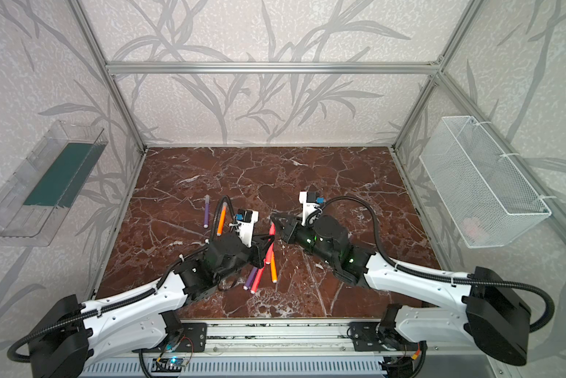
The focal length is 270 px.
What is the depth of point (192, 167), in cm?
115.9
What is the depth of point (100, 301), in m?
0.462
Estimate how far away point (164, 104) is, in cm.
111.1
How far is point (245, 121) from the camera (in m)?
1.176
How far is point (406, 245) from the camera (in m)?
0.932
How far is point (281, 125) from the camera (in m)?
1.201
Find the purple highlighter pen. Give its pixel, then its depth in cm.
(206, 222), 97.7 cm
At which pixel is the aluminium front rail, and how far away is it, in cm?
(224, 338), 76.4 cm
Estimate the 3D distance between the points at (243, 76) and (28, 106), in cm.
65.3
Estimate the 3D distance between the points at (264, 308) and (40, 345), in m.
0.543
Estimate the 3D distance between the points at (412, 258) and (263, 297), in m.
0.520
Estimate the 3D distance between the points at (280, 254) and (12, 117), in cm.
81.9
